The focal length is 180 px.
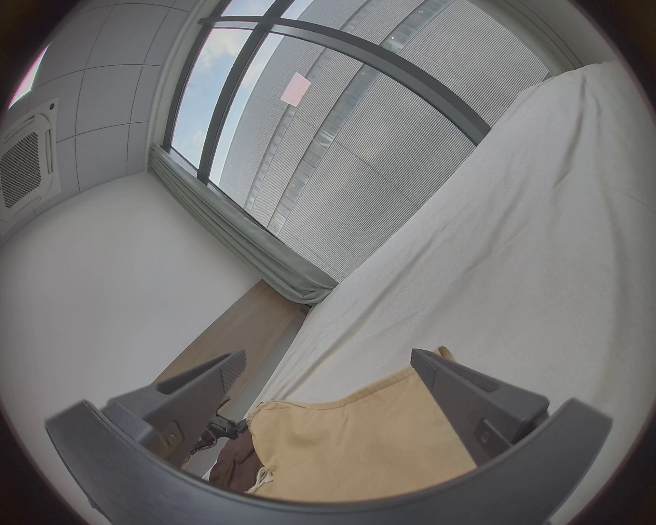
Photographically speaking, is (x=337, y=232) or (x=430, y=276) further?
(x=337, y=232)

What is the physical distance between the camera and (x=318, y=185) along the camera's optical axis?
1080 millimetres

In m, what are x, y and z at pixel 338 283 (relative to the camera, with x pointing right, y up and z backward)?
(0.078, -0.151, -1.312)

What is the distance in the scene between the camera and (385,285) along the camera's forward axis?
0.528 meters

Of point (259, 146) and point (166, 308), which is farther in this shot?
point (259, 146)

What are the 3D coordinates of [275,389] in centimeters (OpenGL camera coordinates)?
(-22.3, -54.1, -64.2)

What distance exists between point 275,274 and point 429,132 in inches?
52.80

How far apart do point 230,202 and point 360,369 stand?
5.006ft

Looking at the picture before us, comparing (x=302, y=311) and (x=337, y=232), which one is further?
(x=302, y=311)

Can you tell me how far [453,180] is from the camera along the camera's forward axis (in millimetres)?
598

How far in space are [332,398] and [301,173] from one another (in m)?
1.171

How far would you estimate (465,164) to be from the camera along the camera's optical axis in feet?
1.848

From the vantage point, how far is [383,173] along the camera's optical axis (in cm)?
92.4

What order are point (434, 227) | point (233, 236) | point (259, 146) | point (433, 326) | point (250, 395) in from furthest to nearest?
point (233, 236), point (259, 146), point (250, 395), point (434, 227), point (433, 326)

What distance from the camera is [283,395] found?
534 mm

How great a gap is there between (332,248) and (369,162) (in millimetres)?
607

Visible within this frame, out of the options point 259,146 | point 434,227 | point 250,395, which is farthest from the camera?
point 259,146

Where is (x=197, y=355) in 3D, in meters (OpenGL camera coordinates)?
(-0.729, -0.520, -0.783)

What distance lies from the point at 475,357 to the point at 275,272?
4.121 feet

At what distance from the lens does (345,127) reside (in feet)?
2.893

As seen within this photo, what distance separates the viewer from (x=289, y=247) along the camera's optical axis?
127.4 centimetres

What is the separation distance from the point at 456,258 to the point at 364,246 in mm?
837

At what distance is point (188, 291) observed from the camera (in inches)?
40.03
